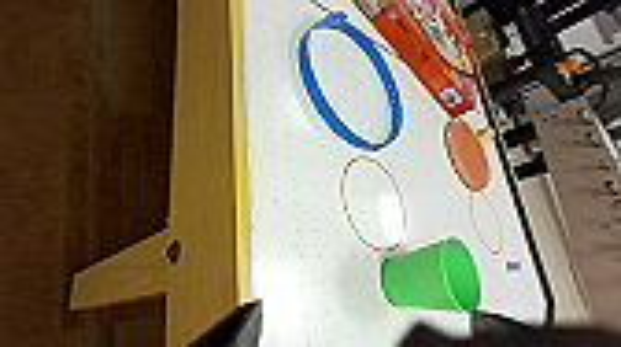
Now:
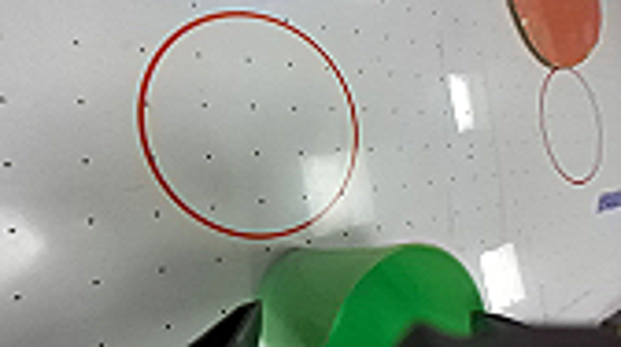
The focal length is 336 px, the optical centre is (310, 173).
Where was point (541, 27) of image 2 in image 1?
[464, 168]
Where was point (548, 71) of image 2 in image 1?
[469, 192]
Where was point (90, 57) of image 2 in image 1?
[328, 171]
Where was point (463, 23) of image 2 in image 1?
[432, 166]
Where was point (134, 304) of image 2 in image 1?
[347, 268]
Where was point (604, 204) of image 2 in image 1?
[509, 267]
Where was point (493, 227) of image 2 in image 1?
hidden
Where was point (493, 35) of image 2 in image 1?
[444, 172]
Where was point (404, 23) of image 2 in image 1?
[411, 165]
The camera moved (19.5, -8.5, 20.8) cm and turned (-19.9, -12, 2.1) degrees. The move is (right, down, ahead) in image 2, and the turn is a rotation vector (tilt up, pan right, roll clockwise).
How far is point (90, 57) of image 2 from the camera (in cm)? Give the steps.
In image 1: (328, 171)
Lens distortion: small
With the camera's turn undone = (328, 171) rotated by (19.9, 12, -2.1) degrees = (403, 44)
Disparity in x = 403 - 90 = 313 px
Pixels from centre = 403 - 310 = 93 px
Depth = (focal length * move right - pixels from centre * move ahead) / disparity = (336 * 19.5 - 93 * 20.8) / 313 = (6552 - 1934.4) / 313 = 4617.6 / 313 = 14.8 cm
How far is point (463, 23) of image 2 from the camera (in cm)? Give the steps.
In image 1: (432, 166)
Lens distortion: small
With the camera's turn undone = (432, 166) rotated by (19.9, 12, -2.1) degrees = (532, 28)
Disparity in x = 532 - 463 = 69 px
Pixels from centre = 532 - 310 = 222 px
Depth = (focal length * move right - pixels from centre * move ahead) / disparity = (336 * 19.5 - 222 * 20.8) / 69 = (6552 - 4617.6) / 69 = 1934.4 / 69 = 28.0 cm
